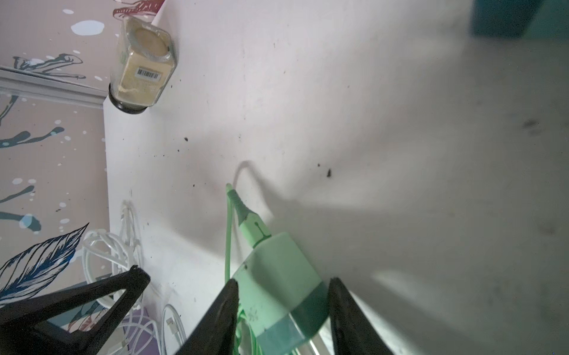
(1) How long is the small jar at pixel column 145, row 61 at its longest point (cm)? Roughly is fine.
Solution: 11 centimeters
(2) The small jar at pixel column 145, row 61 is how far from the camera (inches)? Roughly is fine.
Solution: 8 inches
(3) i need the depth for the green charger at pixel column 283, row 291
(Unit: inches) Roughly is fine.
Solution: 4 inches
